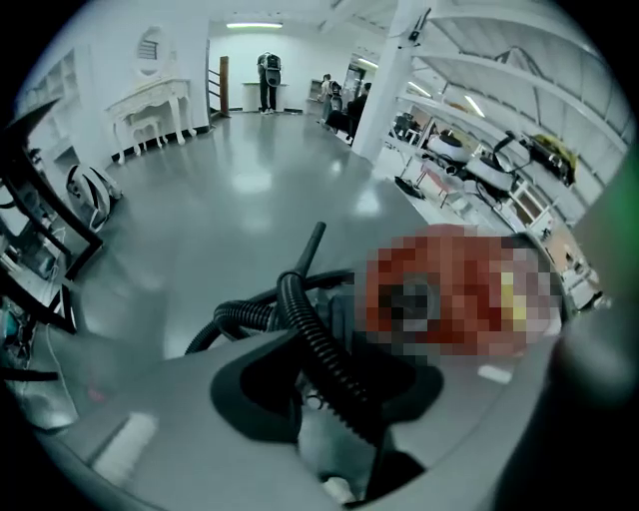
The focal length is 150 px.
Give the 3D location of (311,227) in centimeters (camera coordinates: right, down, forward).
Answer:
(-5.9, -12.8, 66.9)

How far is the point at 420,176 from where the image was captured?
6.720 feet

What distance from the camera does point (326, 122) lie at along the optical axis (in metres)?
1.956

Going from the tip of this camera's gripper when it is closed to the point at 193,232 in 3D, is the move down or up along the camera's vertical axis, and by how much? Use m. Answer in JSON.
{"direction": "up", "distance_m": 0.157}

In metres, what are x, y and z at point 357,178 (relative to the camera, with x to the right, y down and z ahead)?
(0.265, -0.607, 1.088)

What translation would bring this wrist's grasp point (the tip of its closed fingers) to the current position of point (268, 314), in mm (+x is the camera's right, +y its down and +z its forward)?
(-82, 25, 74)

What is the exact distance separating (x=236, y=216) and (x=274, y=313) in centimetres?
62.1

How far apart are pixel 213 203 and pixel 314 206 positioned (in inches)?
21.07

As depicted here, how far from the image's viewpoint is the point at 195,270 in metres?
0.447

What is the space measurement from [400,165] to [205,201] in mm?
2217

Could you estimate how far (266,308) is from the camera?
0.191m

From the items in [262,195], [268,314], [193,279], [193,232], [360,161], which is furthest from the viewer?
[360,161]

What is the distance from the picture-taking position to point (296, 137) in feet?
5.043

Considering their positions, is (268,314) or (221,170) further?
(221,170)

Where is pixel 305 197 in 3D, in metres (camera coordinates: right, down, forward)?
(-0.106, -0.324, 0.798)

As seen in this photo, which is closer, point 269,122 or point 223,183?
point 223,183

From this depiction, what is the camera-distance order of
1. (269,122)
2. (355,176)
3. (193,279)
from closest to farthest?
(193,279) < (355,176) < (269,122)

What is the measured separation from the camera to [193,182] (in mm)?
738

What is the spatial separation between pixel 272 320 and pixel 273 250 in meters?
0.418

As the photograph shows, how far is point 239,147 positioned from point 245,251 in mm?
1290

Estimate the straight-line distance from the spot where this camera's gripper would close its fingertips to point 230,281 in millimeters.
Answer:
475

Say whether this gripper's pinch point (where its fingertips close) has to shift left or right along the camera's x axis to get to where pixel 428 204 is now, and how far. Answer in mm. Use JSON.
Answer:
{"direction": "right", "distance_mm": 1124}

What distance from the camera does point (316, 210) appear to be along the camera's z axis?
2.446ft

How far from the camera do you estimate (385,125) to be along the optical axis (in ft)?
3.637

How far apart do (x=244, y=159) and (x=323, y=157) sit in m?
0.692

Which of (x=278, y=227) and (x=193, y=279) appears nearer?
(x=193, y=279)

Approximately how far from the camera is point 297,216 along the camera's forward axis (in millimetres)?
696
